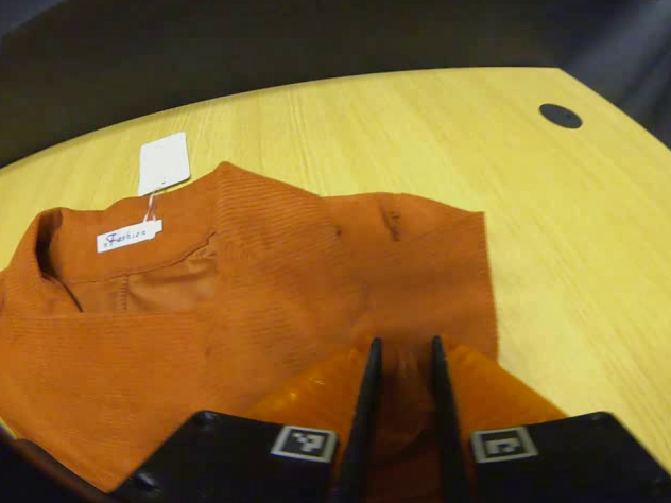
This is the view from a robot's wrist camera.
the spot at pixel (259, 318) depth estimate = 17.0 cm.
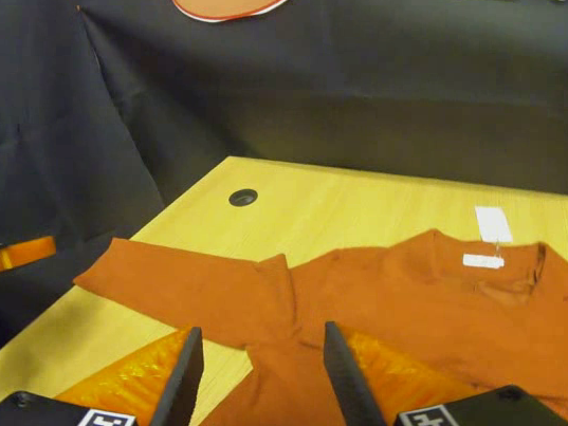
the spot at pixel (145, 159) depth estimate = 79.0 cm.
